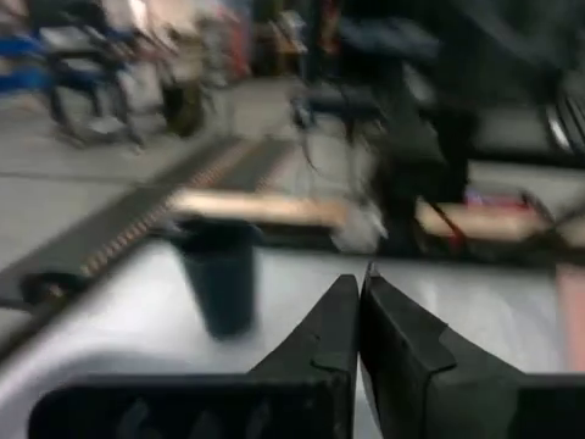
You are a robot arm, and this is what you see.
Query: Is the spot at pixel (x=44, y=127) farther from the camera than the spot at pixel (x=239, y=159)?
A: Yes B: No
Result: A
Query: Can you tell how far the spot at pixel (x=183, y=248) is from the camera?
A: 8 cm B: 38 cm C: 17 cm
Result: B
Query: I'd like the distance from the camera to the spot at pixel (x=404, y=381).
A: 3 cm B: 1 cm C: 2 cm D: 7 cm
Result: D
Query: Roughly how far is the spot at pixel (x=239, y=159) from the spot at pixel (x=558, y=170) in the actual scene?
A: 41 cm B: 78 cm C: 148 cm D: 280 cm
Result: D
